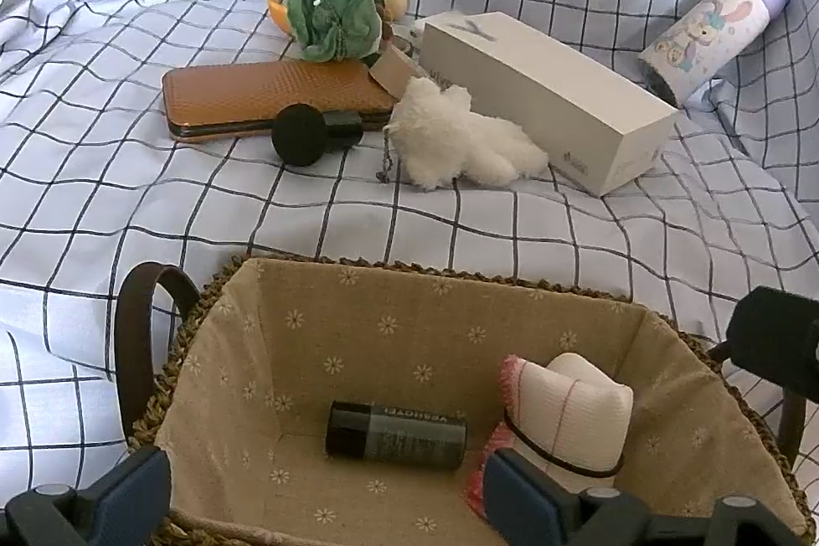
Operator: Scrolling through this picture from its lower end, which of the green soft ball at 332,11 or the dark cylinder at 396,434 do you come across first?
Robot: the dark cylinder
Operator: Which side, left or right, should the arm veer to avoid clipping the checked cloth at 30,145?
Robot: right
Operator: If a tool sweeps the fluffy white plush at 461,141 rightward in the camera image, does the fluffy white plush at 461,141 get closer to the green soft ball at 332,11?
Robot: no
